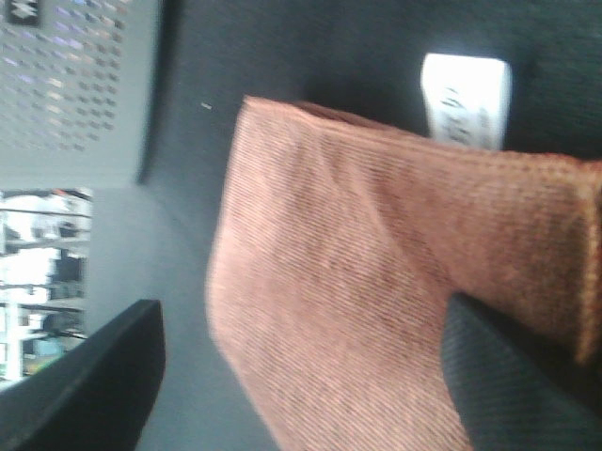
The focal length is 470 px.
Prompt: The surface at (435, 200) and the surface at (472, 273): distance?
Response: Straight-line distance, the surface at (435, 200) to the surface at (472, 273): 0.020 meters.

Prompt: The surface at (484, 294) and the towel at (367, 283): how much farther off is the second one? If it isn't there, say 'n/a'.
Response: In this image, the towel at (367, 283) is behind the surface at (484, 294) by roughly 0.030 meters.

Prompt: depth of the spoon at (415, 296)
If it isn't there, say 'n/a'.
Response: n/a

